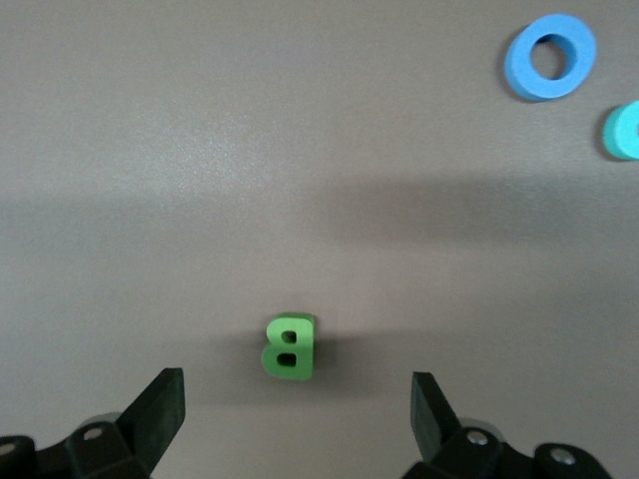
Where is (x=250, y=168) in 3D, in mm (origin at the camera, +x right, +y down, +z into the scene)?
(-34, -36, 182)

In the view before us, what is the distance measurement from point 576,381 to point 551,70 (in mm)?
145

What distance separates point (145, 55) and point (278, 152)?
0.076m

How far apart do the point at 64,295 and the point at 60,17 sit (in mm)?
134

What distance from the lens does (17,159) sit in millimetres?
190

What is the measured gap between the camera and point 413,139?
6.87 inches

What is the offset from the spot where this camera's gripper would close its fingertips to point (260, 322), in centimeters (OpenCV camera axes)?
(-2.1, -2.3, 2.9)

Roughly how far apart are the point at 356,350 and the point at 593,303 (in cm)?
11.3

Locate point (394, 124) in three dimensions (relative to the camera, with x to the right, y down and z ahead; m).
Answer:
(0.033, -0.054, 0.174)

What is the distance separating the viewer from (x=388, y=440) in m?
0.197

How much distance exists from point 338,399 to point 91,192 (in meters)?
0.161

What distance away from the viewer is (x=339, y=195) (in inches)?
7.11

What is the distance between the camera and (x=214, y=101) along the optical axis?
0.179m

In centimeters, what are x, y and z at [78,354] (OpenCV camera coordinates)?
(-12.9, 5.9, 20.3)

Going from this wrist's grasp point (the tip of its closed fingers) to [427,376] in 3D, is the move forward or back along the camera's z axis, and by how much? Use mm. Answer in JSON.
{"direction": "back", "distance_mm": 22}

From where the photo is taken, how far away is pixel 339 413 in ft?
0.646

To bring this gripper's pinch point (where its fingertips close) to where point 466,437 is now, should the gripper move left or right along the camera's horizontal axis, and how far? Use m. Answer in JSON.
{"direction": "right", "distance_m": 0.050}

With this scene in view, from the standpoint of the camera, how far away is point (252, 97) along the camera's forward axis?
6.97 inches

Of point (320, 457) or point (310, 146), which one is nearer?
point (310, 146)

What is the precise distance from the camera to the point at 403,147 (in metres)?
0.175

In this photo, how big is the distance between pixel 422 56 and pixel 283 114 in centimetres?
6.7

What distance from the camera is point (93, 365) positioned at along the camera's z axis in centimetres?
20.3

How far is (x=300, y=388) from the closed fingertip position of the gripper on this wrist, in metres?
0.034

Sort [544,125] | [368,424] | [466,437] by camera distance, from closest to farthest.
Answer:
[466,437]
[544,125]
[368,424]

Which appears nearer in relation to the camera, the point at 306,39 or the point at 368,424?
the point at 306,39

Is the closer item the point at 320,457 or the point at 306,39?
the point at 306,39

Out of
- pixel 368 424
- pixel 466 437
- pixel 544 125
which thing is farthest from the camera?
pixel 368 424
